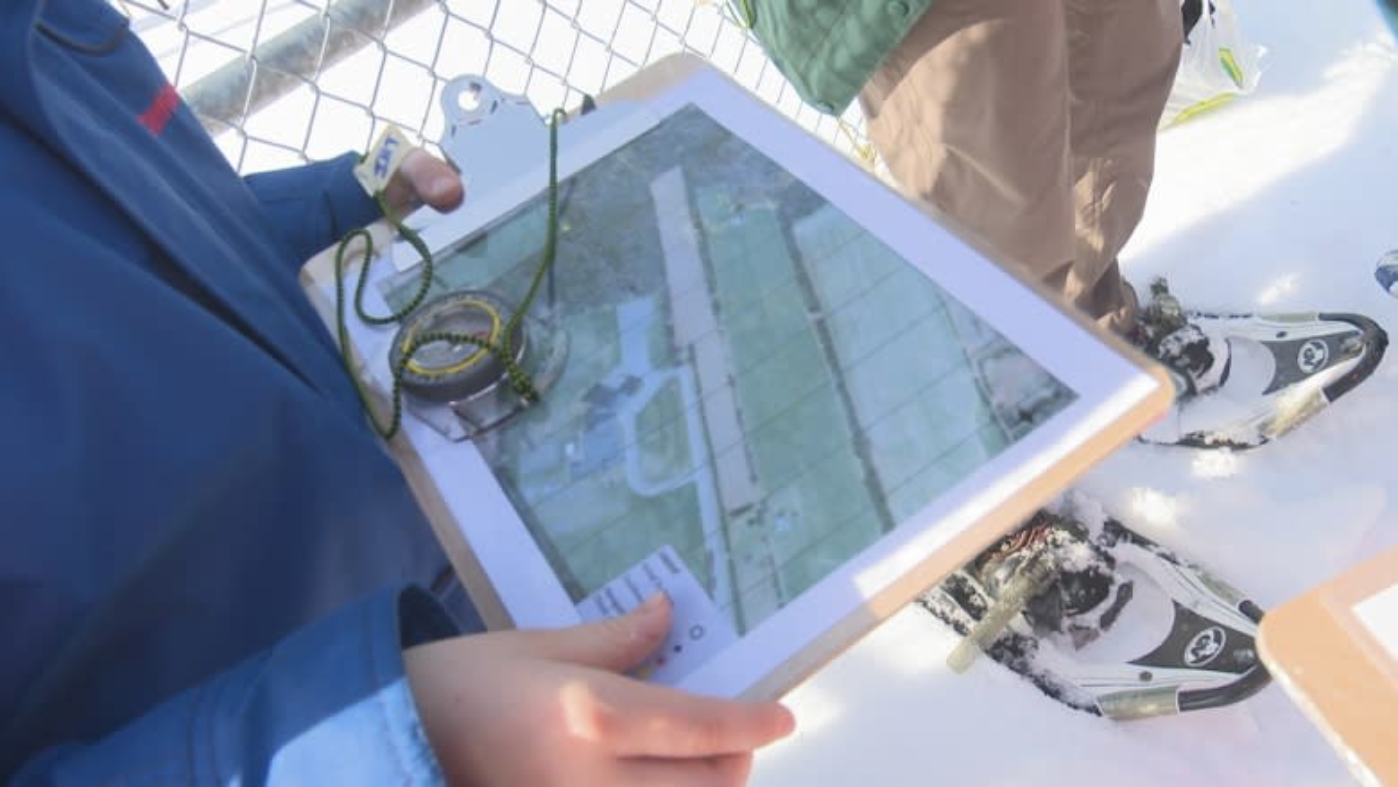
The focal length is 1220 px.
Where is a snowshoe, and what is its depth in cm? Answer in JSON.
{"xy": [1087, 605], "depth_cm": 102.6}
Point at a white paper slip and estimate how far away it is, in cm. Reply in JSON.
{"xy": [689, 614], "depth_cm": 53.4}
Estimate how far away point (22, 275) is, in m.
0.544
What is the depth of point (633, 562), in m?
0.557
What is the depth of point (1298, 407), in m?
1.108
